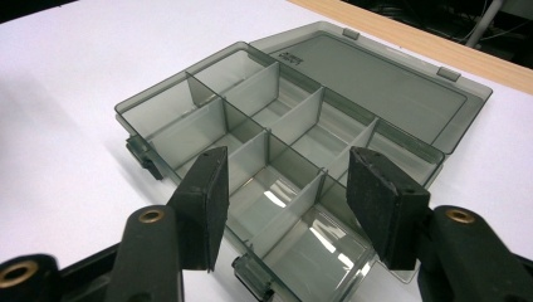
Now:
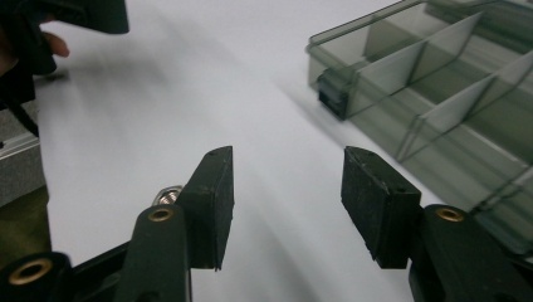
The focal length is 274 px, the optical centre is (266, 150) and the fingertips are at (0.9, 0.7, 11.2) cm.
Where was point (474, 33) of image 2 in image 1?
[280, 77]
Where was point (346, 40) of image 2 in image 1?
[160, 100]
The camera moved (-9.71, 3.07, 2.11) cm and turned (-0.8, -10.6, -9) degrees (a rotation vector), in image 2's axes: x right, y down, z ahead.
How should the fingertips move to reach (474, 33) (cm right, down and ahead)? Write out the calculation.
Match in image 1: (280, 77)
Lens distortion: small
With the camera's turn undone = (280, 77) rotated by (0.8, 10.6, 9) degrees = (344, 78)
Shift in x = 344 - 474 = -130 px
Pixels from centre = 344 - 266 = 78 px
Depth = (focal length * move right - pixels from centre * move ahead) / shift = (274 * (-9.71) - 78 * 2.11) / (-130) = (-2660.54 - 164.58) / (-130) = -2825.12 / (-130) = 21.7 cm
Right of the camera ~ 16.7 cm
Down from the camera ~ -9.4 cm
From the fingertips = (right, down, depth) - fingertips = (16.7, -9.4, 21.7) - (0.9, 0.7, 11.2) = (15.8, -10.1, 10.5) cm
Between the fingers? no
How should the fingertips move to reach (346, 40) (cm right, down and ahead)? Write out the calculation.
Match in image 1: (160, 100)
Lens distortion: small
With the camera's turn undone = (160, 100) rotated by (0.8, 10.6, 9) degrees = (223, 87)
Shift in x = 223 - 346 = -123 px
Pixels from centre = 223 - 266 = -43 px
Depth = (focal length * move right - pixels from centre * move ahead) / shift = (274 * (-9.71) - (-43) * 2.11) / (-123) = (-2660.54 - (-90.73)) / (-123) = -2569.81 / (-123) = 20.9 cm
Right of the camera = (x - centre x) * depth / focal length = (346 - 266) * 20.9 / 274 = 6.1 cm
Down from the camera = (y - centre y) * depth / focal length = (40 - 150) * 20.9 / 274 = -8.4 cm
From the fingertips = (right, down, depth) - fingertips = (6.1, -8.4, 20.9) - (0.9, 0.7, 11.2) = (5.2, -9.1, 9.7) cm
Between the fingers? no
